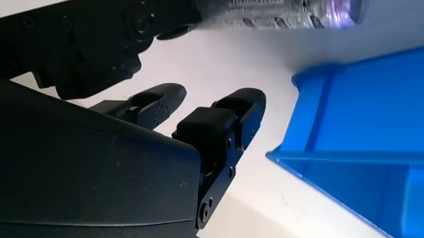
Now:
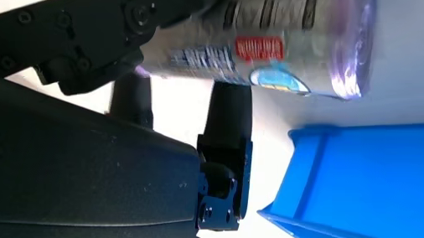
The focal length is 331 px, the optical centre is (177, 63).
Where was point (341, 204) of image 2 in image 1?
[350, 131]
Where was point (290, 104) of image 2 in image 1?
[291, 48]
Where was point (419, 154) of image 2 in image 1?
out of view
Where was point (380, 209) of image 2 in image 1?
[390, 127]
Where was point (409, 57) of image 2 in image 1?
out of view
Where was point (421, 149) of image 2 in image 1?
out of view
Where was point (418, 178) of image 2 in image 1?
out of view
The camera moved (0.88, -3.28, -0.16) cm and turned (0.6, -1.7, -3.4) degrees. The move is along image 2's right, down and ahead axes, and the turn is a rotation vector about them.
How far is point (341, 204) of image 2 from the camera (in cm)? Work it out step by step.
In image 1: (350, 131)
Lens distortion: small
Without the rotation = (350, 131) rotated by (-0.6, 1.7, 3.4) degrees = (359, 146)
Shift in y = 146 − 204 = -58 px
Pixels from centre = 146 − 63 = 83 px
Depth = (focal length × move down − pixels from centre × move ahead) ÷ shift = (331 × (-3.28) − 83 × (-0.16)) ÷ (-58) = (-1085.68 − (-13.28)) ÷ (-58) = -1072.4 ÷ (-58) = 18.5 cm
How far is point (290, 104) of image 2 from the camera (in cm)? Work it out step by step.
In image 1: (291, 48)
Lens distortion: small
Without the rotation = (291, 48) rotated by (-0.6, 1.7, 3.4) degrees = (303, 58)
Shift in y = 58 − 104 = -46 px
Pixels from centre = 58 − 63 = -5 px
Depth = (focal length × move down − pixels from centre × move ahead) ÷ shift = (331 × (-3.28) − (-5) × (-0.16)) ÷ (-46) = (-1085.68 − 0.8) ÷ (-46) = -1086.48 ÷ (-46) = 23.6 cm
